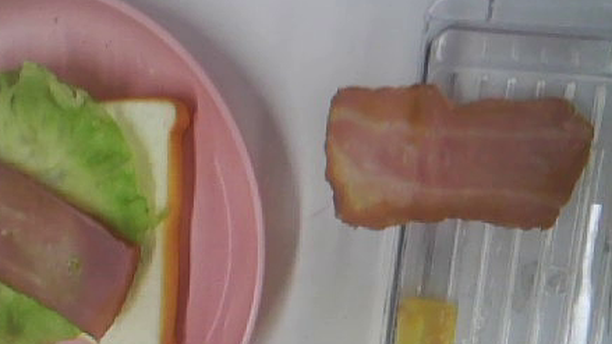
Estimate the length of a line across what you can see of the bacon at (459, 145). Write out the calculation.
Real span ≈ 4.3 cm
Endpoints: (459, 105), (459, 217)
Span in pixels = 217 − 105 = 112 px
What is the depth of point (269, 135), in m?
0.29
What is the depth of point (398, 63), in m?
0.28
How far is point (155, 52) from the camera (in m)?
0.29
